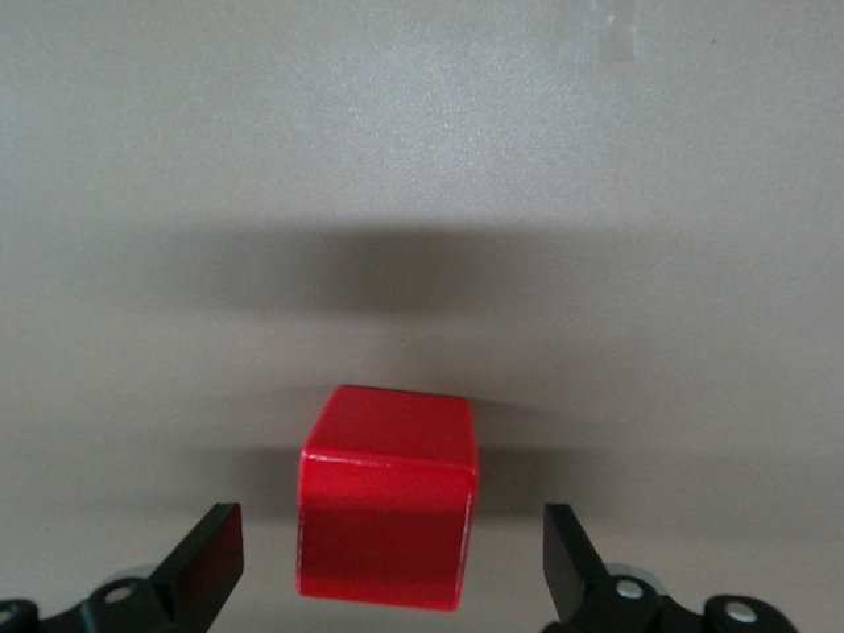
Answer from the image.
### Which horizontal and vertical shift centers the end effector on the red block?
0 mm left and 24 mm up

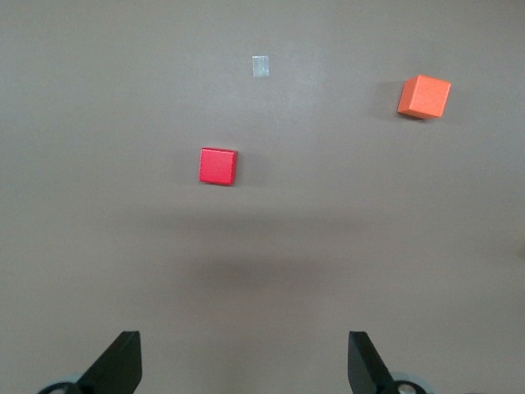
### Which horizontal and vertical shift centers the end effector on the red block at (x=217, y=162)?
63 mm left and 96 mm up

